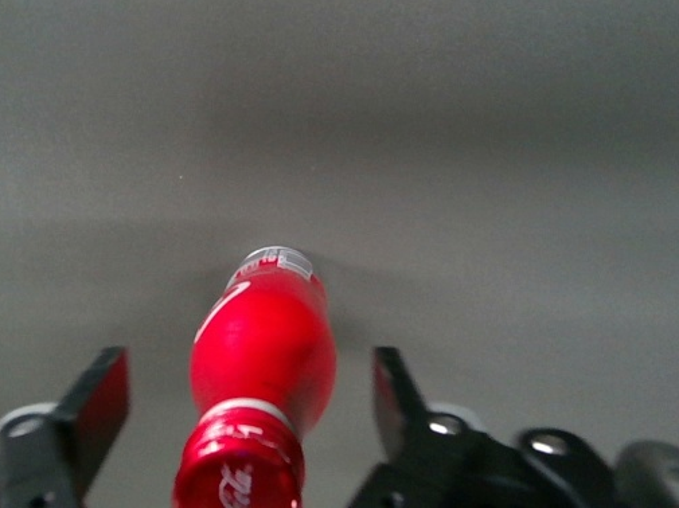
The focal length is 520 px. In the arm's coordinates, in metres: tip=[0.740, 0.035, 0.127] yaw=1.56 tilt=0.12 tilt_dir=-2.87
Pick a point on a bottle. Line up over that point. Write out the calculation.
Bottle: at (262, 366)
Going straight down, the gripper lands at: (243, 364)
Error right in the image: about 0.006 m
Error up in the image: about 0.002 m
Image right, in the arm's axes = (cos(yaw), sin(yaw)) = (cos(1.56), sin(1.56)) = (0.011, 1.000)
Image up, in the arm's axes = (-sin(yaw), cos(yaw)) = (-1.000, 0.011)
Move = error right * image right + error up * image up = 0.006 * (0.011, 1.000) + 0.002 * (-1.000, 0.011) = (-0.002, 0.006) m
Goal = tip + move = (0.740, 0.035) + (-0.002, 0.006) = (0.738, 0.041) m
Distance to move = sqrt((-0.002)^2 + 0.006^2) = 0.006 m
Lined up to begin with (within 0.02 m)? 0.006 < 0.02, so yes
